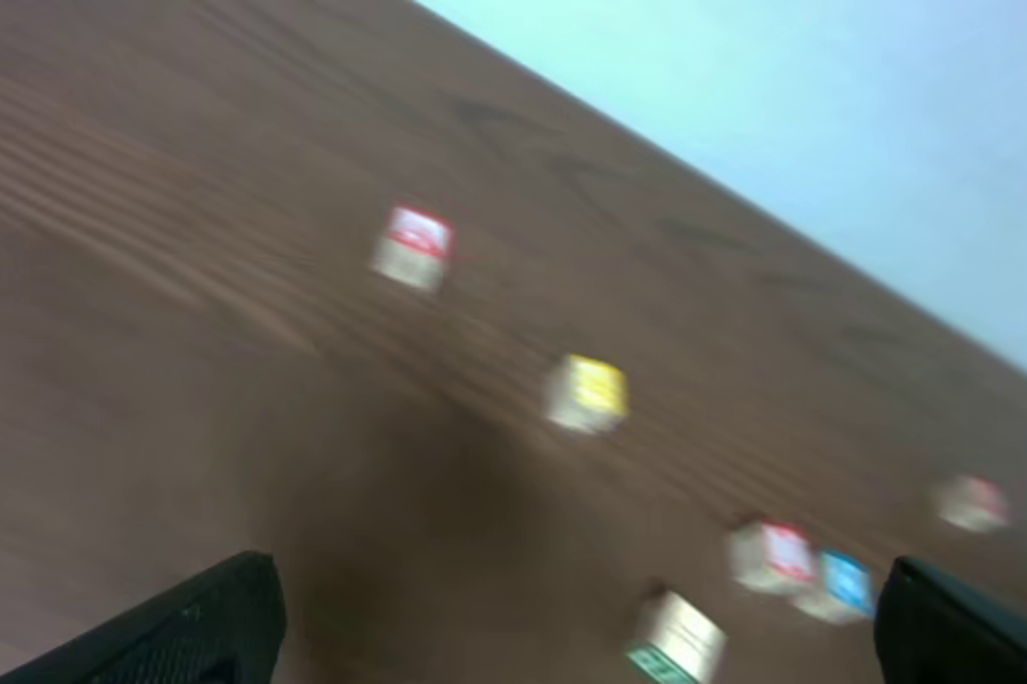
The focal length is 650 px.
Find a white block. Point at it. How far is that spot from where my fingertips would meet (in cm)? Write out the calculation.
Where the fingertips would meet: pixel (568, 589), depth ≈ 9.5 cm
White block: pixel (413, 248), depth ≈ 36.0 cm
Ahead = object depth − fingertip depth = 36.0 − 9.5 = 26.5 cm
Right of the fingertips ≈ -8.9 cm
Down from the fingertips ≈ -9.6 cm
Total distance = √(ahead² + right² + down²) = √(26.5² + (-8.9)² + (-9.6)²) = 29.6 cm
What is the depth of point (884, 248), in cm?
66.3
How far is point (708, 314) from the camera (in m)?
0.510
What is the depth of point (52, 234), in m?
0.299
